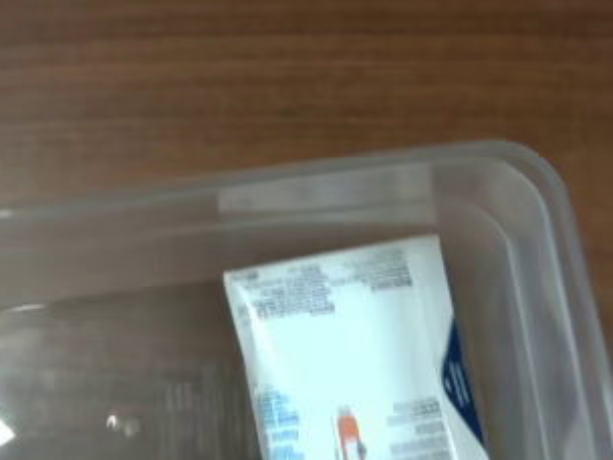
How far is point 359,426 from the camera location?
0.716 ft

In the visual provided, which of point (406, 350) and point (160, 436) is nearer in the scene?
point (406, 350)

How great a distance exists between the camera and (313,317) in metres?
0.232

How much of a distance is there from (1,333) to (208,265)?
0.097 m

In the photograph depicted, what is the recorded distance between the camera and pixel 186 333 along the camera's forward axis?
27.4 centimetres

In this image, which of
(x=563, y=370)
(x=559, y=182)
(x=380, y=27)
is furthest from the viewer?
(x=380, y=27)

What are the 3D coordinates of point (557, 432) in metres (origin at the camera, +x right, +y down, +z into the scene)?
(0.097, 0.079, 0.255)

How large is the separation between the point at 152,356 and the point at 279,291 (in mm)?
73

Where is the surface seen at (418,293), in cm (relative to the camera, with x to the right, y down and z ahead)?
(3.9, 2.2, 23.0)

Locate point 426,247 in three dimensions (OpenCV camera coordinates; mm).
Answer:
(42, 6, 234)

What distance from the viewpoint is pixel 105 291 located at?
0.282 metres

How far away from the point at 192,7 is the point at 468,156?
149 millimetres

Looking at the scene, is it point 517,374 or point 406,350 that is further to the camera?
point 517,374

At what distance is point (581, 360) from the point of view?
261 mm

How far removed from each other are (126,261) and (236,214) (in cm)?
5.3

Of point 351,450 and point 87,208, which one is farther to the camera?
point 87,208

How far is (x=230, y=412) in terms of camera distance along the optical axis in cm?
26.4

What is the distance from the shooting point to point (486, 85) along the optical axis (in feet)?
0.972

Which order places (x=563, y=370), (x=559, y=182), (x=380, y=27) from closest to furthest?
(x=563, y=370) → (x=559, y=182) → (x=380, y=27)

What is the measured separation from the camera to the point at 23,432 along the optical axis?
10.52 inches

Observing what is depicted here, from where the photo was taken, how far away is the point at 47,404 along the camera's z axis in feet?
0.886

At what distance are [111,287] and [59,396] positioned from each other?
0.051m

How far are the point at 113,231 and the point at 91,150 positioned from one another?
41 mm
